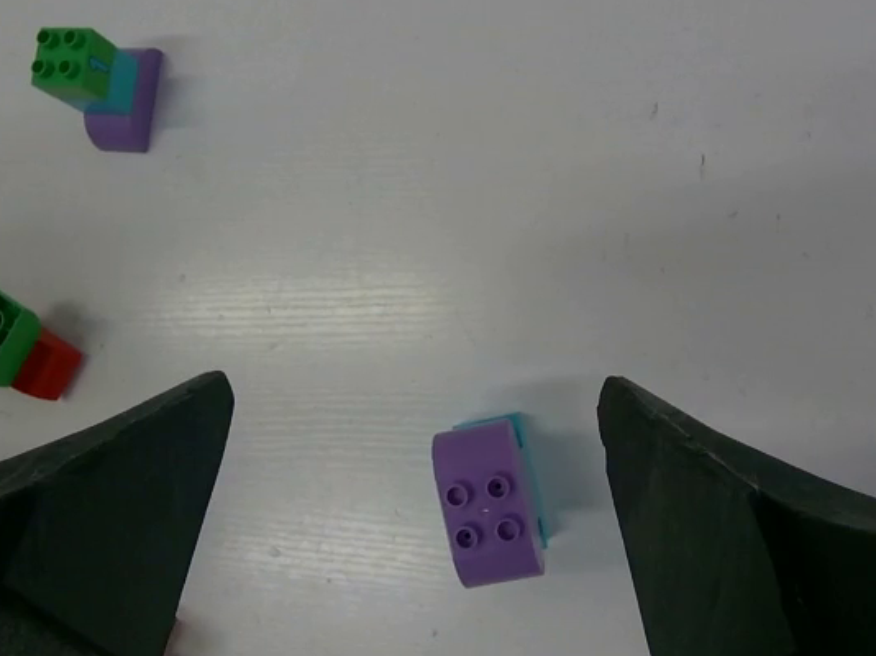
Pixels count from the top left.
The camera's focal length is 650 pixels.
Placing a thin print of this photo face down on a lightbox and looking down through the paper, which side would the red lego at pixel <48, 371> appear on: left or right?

right

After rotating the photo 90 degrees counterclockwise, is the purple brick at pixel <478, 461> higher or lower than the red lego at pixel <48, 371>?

higher

